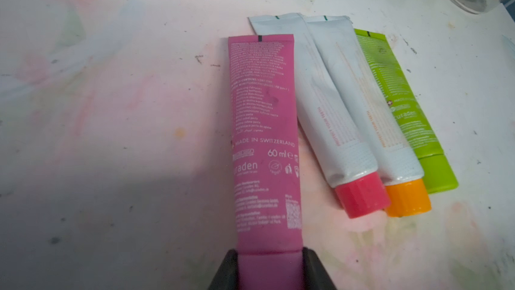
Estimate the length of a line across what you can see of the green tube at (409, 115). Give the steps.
Actual size ~ 14.0 cm
Endpoints: (371, 32), (444, 190)
Size in the image = sqrt((444 - 371)**2 + (190 - 32)**2) = 174 px
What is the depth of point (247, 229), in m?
0.079
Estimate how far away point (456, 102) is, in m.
0.217
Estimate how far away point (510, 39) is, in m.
0.311
